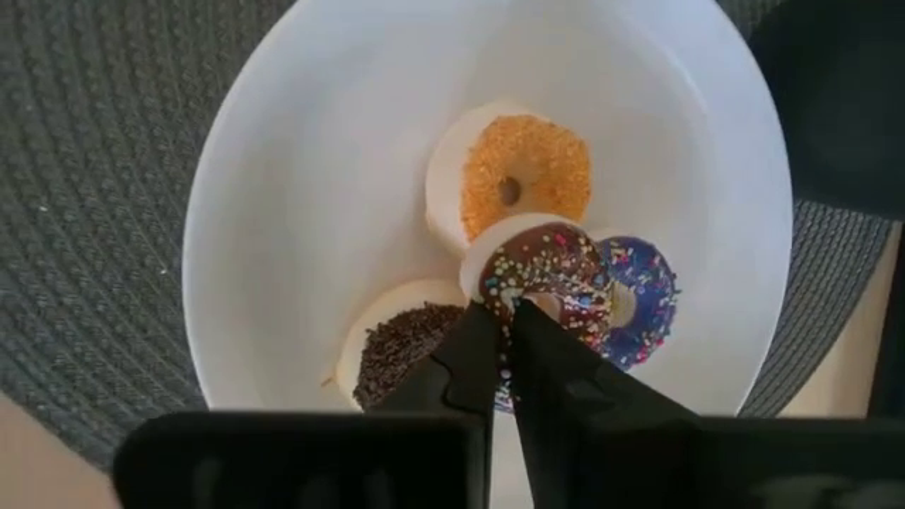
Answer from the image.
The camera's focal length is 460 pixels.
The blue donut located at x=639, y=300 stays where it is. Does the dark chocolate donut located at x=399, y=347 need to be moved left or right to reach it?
right
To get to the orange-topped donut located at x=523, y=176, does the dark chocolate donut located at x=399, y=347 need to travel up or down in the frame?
up
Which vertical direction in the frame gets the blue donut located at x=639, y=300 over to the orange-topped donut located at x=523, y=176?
up
